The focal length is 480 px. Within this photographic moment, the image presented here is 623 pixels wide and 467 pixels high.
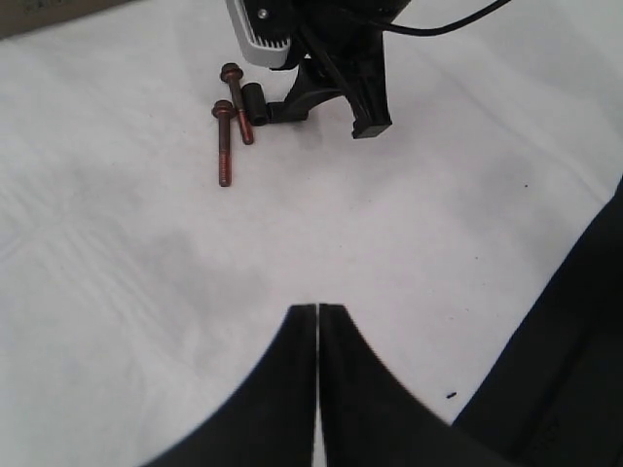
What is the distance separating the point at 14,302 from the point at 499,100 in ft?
1.47

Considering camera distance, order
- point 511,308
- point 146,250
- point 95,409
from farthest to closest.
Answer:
point 511,308 → point 146,250 → point 95,409

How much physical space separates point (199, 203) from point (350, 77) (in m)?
0.15

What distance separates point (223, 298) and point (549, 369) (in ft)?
0.84

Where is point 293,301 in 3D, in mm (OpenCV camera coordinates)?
(-14, 64, 350)

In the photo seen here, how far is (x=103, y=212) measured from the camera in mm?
345

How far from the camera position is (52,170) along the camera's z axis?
13.72 inches

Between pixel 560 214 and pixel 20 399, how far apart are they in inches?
17.35

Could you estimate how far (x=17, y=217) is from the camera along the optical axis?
33.0 centimetres

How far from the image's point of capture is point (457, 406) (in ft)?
1.14

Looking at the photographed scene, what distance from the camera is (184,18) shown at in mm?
432

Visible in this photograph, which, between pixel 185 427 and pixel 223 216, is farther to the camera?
pixel 223 216

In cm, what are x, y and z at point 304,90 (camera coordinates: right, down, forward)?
(-0.6, -8.4, 33.0)

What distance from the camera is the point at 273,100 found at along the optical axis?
1.374 feet

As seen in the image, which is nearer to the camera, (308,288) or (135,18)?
(308,288)

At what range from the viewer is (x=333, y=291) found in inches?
14.20

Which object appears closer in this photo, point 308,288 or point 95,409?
point 95,409

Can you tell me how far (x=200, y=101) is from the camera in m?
0.40

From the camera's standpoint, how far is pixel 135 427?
11.63 inches

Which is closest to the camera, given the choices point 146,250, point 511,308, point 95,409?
point 95,409

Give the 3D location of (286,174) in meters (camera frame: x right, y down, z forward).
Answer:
(-0.021, -0.031, 0.392)

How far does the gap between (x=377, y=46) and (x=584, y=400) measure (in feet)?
1.01

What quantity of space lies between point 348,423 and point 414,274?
32.3cm
